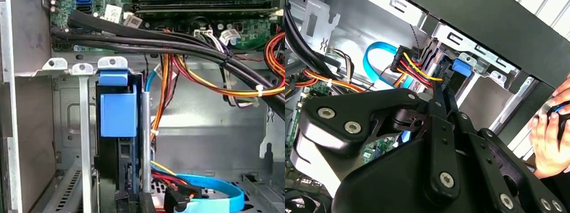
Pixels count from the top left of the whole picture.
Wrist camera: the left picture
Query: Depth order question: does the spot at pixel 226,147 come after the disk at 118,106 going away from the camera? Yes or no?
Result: Yes
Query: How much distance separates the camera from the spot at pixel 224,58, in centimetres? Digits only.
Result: 24
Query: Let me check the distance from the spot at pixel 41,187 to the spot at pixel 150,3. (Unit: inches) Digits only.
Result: 8
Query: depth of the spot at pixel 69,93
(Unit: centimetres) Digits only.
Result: 31
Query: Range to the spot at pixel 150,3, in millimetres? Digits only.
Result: 281
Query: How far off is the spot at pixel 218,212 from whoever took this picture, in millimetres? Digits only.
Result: 148
